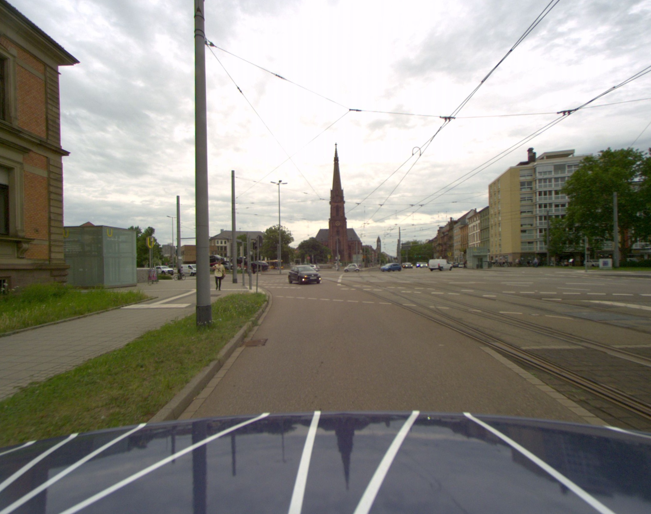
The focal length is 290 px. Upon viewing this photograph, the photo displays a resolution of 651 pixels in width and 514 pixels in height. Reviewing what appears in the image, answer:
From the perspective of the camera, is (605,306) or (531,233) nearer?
(605,306)

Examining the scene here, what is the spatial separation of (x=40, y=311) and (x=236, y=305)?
5.64 metres

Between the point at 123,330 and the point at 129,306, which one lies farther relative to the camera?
the point at 129,306

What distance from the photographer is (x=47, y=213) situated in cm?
1206

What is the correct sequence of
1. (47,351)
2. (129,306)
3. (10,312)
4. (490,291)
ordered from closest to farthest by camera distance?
(47,351) → (10,312) → (129,306) → (490,291)

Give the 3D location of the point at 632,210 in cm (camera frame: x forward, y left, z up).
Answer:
(4578, -4642, 700)

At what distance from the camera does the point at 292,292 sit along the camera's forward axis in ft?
54.4

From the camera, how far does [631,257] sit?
5728cm

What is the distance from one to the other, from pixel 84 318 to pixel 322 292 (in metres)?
10.7

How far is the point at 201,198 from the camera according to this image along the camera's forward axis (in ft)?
20.7

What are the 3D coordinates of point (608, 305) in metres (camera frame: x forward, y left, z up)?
(9.37, -8.88, -1.54)

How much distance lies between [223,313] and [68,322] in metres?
3.96

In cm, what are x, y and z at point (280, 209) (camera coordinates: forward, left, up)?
(4570, 716, 742)

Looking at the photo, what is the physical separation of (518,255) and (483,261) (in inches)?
647

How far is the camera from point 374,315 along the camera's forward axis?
861 centimetres

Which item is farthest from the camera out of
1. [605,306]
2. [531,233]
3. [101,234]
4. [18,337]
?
[531,233]

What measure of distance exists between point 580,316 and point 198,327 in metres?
9.66

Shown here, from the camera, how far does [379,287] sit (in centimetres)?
1728

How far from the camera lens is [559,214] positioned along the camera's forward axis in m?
65.5

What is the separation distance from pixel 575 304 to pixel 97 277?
81.6 feet

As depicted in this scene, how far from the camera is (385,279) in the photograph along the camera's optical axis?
24847mm

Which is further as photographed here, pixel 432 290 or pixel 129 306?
pixel 432 290

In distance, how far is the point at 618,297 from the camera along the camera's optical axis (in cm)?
1075
